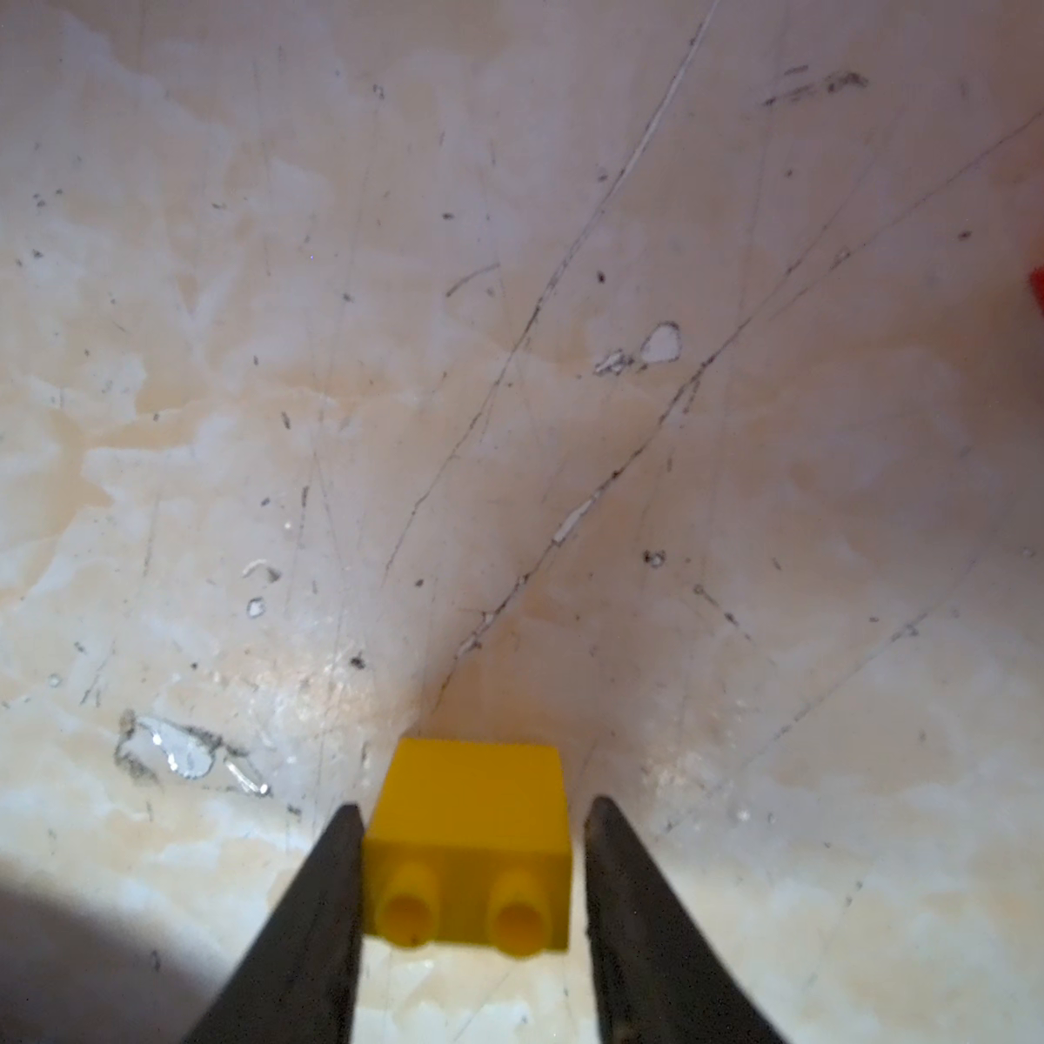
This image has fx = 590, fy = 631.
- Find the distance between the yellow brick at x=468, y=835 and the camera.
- 0.088 meters.
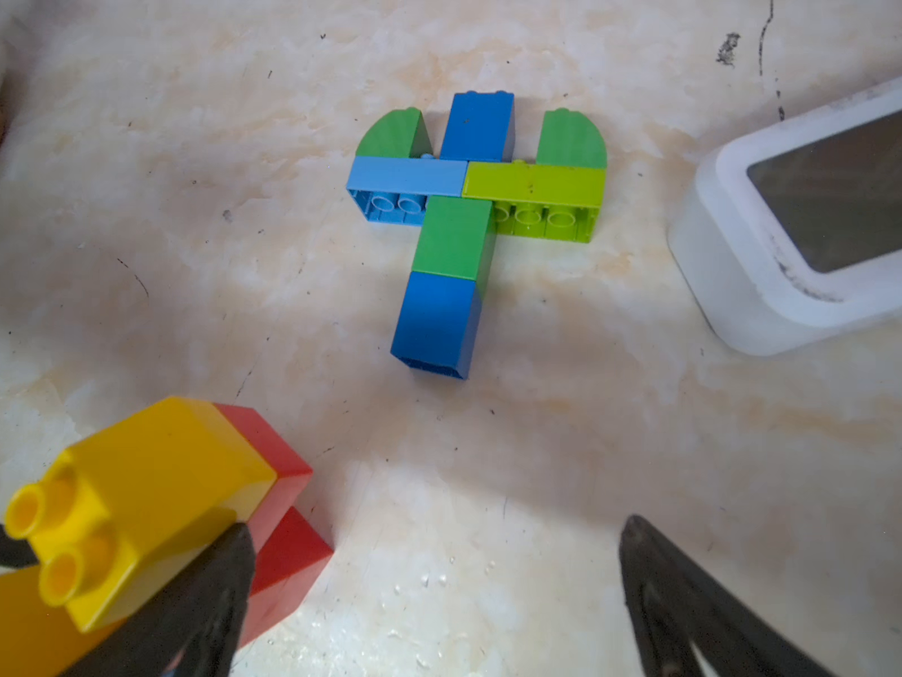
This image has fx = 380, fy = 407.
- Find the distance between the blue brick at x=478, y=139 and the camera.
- 0.190 meters.
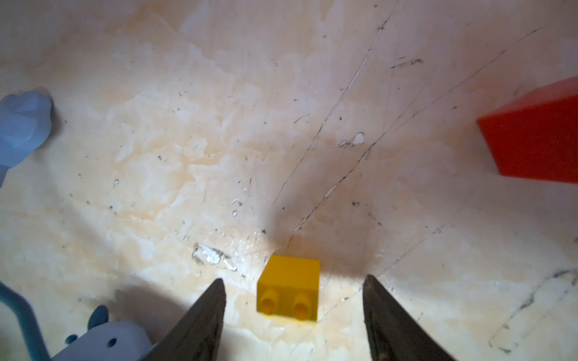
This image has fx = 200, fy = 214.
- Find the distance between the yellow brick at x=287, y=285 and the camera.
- 0.101 meters.
